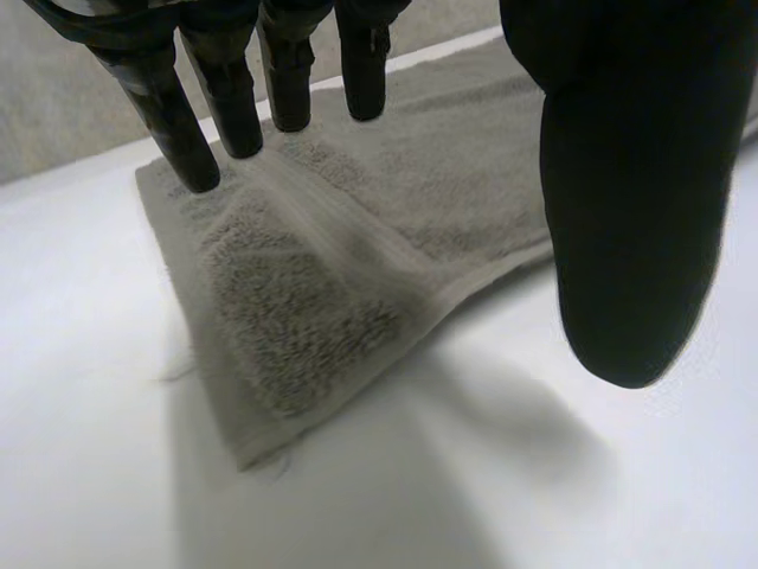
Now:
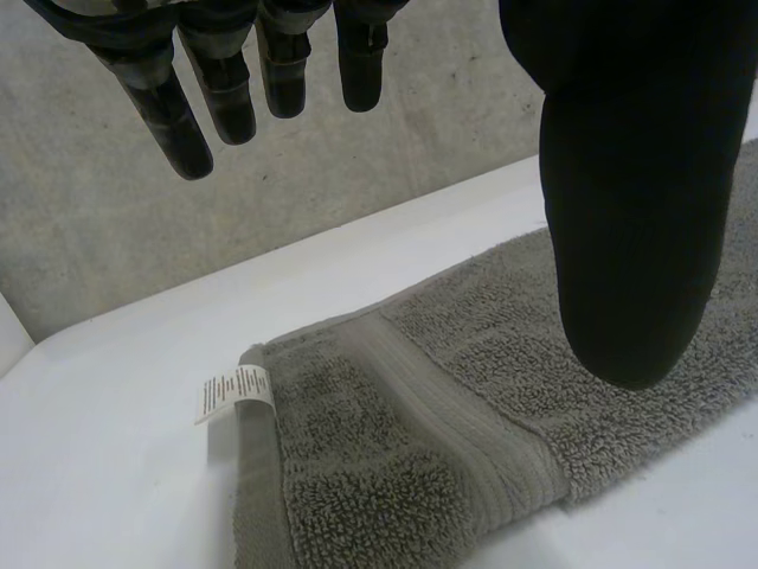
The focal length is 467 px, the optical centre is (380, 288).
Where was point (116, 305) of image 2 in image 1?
[54, 163]
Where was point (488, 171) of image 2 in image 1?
[437, 44]
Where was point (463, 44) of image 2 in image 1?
out of view
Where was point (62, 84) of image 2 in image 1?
out of view
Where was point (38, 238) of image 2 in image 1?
out of view
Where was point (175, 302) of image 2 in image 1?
[118, 158]
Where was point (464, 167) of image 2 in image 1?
[414, 38]
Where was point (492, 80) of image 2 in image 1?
out of view
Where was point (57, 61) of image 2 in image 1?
out of view
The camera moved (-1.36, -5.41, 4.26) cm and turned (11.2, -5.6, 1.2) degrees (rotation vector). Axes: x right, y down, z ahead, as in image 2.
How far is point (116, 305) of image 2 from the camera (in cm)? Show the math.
Same point in image 1: (54, 163)
Lens distortion: small
Corrected for the turn = (54, 163) rotated by (-11.2, 5.6, -1.2) degrees = (125, 267)
Parallax in y = 267 - 305 = -38 px
Pixels from centre = 267 - 288 = -21 px
Depth = (focal length * move down - pixels from centre * move ahead) / parallax = (467 * (-5.41) - (-21) * 4.26) / (-38) = (-2526.47 - (-89.46)) / (-38) = -2437.01 / (-38) = 64.1 cm
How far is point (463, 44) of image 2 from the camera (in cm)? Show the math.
Same point in image 1: out of view, so can't triangulate
Estimated depth: about 67.6 cm
